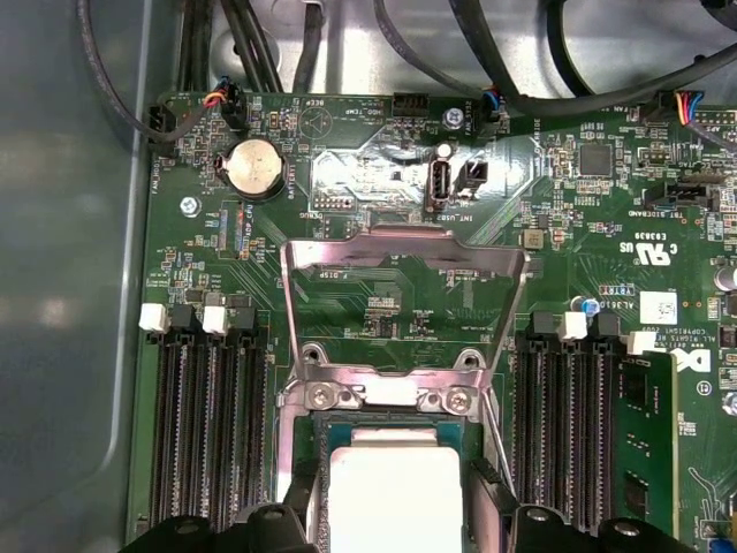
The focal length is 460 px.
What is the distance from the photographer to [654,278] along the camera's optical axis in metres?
0.161

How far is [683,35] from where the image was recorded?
18.1 centimetres

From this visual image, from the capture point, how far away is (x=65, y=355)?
0.421 feet

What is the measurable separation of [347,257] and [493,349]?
61mm

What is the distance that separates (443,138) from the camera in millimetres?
166

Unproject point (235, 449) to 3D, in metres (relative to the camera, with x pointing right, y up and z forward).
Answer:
(-0.046, -0.058, 0.157)

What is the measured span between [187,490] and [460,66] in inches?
7.44

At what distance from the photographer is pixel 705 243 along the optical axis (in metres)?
0.162

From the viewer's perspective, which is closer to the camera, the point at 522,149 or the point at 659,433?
the point at 659,433

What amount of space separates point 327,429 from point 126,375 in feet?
0.238

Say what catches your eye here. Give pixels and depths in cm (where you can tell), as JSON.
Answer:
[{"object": "coin battery", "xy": [252, 171], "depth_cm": 16.1}, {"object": "cpu cover", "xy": [402, 245]}]

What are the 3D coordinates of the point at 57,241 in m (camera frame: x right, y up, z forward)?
(-0.085, 0.011, 0.123)

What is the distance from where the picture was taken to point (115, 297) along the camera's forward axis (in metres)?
0.152

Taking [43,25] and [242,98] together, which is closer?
[43,25]

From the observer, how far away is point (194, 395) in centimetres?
15.7

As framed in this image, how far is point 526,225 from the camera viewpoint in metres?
0.163

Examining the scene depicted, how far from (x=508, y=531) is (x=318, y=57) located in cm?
17.8
